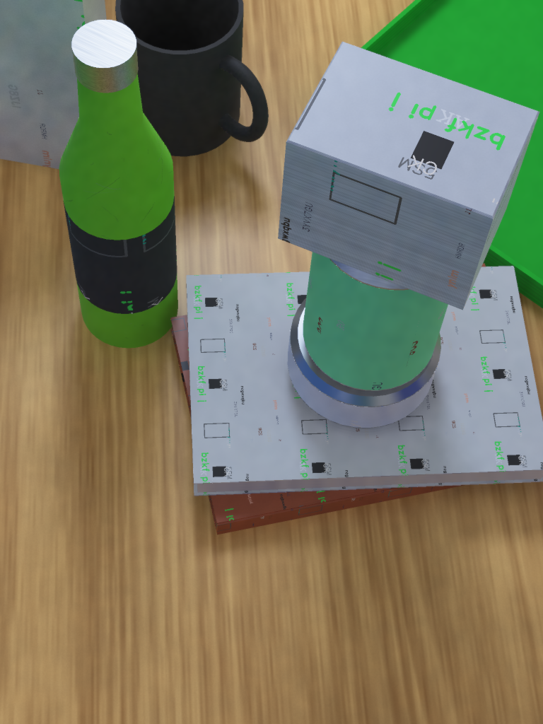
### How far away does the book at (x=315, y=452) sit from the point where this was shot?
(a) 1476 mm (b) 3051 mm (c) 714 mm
c

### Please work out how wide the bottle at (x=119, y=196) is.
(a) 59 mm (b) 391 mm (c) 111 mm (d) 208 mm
a

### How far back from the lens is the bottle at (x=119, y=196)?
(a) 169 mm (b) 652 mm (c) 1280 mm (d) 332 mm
b

